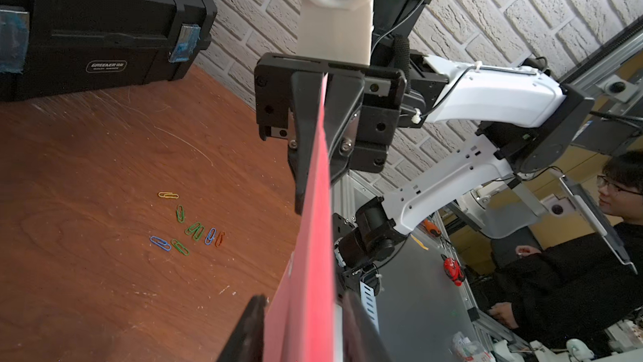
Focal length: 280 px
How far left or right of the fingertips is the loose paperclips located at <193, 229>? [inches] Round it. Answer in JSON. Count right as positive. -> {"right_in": -6}
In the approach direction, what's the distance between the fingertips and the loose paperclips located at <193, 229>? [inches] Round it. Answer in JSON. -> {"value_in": 9}
